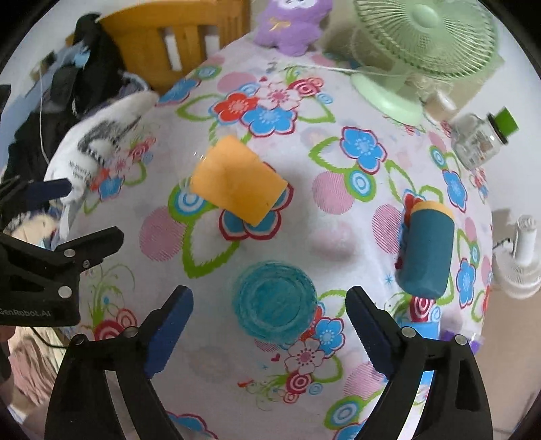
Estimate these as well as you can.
camera range to the spot at [296, 226]:
22.1 centimeters.
the spot at [438, 251] depth:
17.4 centimeters.
the spot at [313, 172] distance from viewpoint:
23.9 centimeters.
